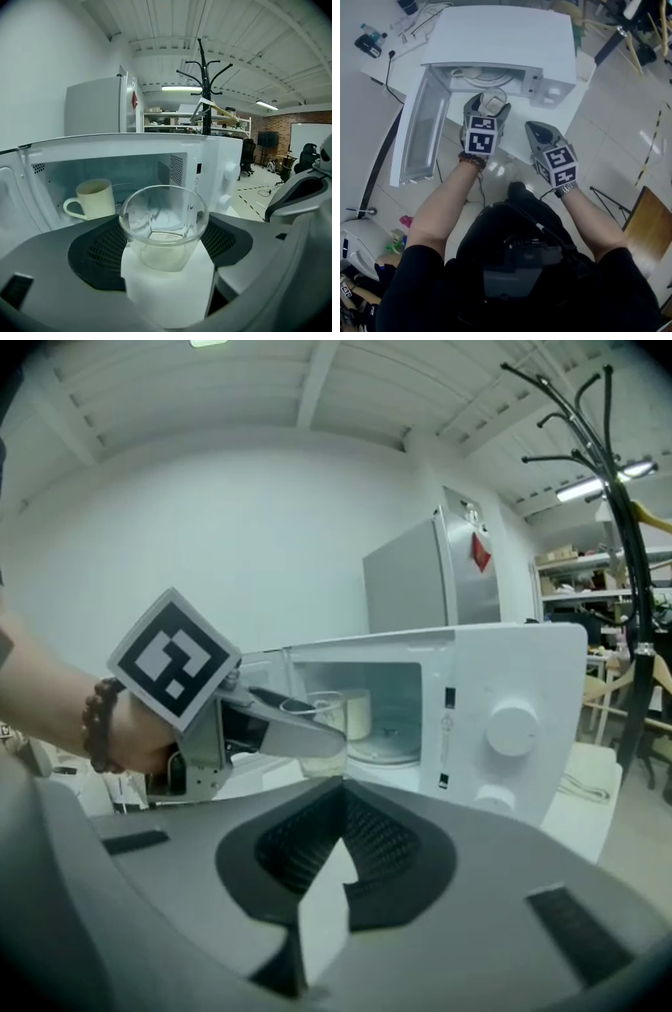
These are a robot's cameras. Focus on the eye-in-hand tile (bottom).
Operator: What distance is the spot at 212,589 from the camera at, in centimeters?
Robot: 89.6
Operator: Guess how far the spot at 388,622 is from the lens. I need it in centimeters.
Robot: 96.2
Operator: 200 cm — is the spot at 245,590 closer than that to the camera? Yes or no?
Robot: Yes.
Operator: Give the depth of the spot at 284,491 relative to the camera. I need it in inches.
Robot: 36.0
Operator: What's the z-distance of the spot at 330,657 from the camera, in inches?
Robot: 11.9
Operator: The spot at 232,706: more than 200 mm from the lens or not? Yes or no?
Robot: No.
